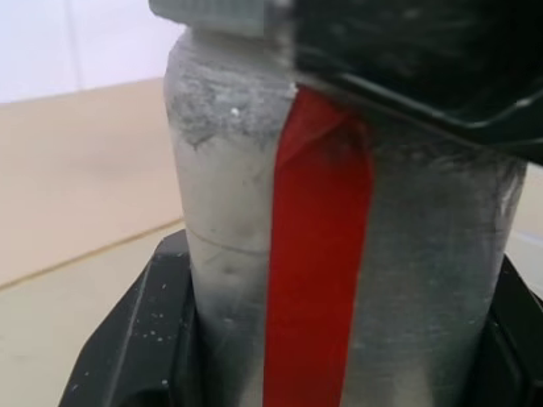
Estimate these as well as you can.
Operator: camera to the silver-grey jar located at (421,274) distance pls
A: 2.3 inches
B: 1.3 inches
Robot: A
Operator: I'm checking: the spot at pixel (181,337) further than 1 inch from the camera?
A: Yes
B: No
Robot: A
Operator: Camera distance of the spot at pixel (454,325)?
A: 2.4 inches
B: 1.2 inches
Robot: A
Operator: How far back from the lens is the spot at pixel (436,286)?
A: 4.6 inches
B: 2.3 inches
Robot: B
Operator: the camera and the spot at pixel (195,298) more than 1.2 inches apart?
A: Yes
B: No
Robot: A
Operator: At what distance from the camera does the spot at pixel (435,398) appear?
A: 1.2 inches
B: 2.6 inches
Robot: B
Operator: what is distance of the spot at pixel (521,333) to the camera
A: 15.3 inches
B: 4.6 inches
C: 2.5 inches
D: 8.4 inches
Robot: C
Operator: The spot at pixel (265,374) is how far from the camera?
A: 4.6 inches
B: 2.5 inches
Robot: B
